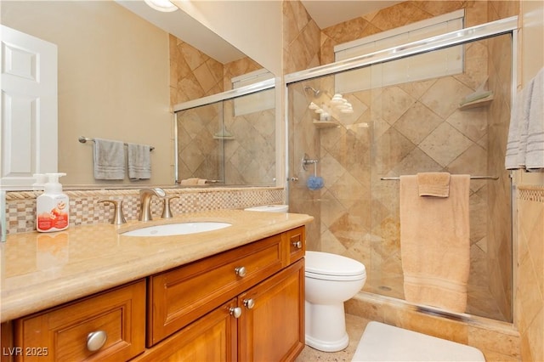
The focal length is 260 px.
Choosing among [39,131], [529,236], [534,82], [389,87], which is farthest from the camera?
[389,87]

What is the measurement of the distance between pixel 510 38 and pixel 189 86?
179 cm

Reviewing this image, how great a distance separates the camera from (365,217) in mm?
2283

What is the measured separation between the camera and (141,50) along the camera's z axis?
3.77 feet

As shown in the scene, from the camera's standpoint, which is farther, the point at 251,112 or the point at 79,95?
the point at 251,112

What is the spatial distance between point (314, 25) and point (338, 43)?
32 centimetres

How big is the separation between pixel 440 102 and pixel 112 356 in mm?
2499

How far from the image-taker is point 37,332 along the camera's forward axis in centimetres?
38

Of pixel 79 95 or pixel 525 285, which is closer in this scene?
pixel 79 95

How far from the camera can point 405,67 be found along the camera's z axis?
2031 millimetres

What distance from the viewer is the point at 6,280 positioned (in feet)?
1.28

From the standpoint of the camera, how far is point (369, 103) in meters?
2.23

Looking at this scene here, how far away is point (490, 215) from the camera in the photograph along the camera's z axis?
1.87 m

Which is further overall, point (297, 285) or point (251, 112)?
point (251, 112)

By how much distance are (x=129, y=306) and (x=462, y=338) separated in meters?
1.80

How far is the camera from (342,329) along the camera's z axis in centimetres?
148

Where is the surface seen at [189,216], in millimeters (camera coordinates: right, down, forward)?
(-381, 164, 1209)

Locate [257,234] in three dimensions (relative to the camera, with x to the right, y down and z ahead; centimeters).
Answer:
(-5, 16, 80)

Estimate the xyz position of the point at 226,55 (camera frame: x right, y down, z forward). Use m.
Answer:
(-0.28, -0.78, 1.61)

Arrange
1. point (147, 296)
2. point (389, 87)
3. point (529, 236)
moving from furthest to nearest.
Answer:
point (389, 87) > point (529, 236) > point (147, 296)

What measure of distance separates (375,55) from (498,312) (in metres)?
1.78

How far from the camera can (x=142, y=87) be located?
1151 millimetres

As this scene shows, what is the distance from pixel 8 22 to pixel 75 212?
600mm
